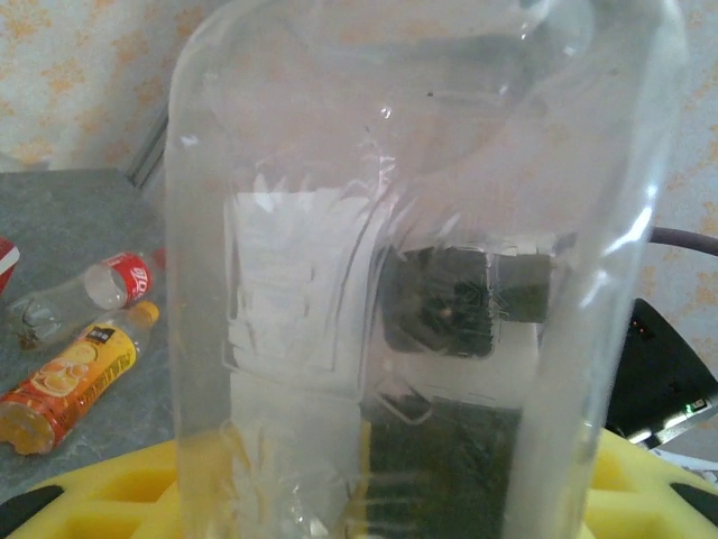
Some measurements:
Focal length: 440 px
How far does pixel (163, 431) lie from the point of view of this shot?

50.1 cm.

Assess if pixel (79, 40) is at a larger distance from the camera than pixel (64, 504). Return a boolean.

True

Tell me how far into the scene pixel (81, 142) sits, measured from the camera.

66.2 cm.

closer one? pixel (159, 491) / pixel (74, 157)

Pixel (159, 491).

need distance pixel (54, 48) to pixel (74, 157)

19.8 cm.

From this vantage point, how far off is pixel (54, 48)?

51.7 cm.

